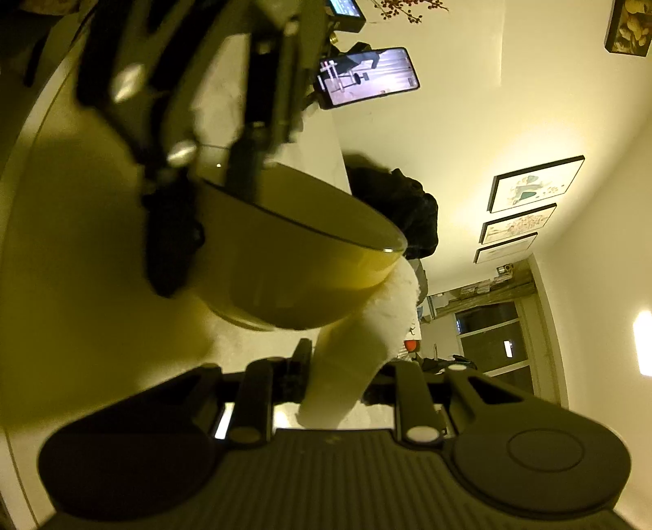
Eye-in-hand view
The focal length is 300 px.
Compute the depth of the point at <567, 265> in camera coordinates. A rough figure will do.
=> around 276 centimeters
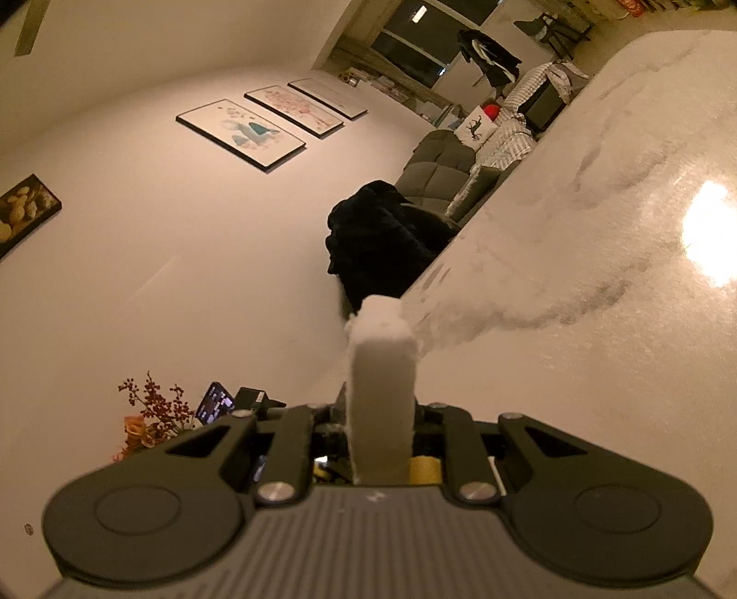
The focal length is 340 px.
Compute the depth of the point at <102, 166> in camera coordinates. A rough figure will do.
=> around 111 centimeters
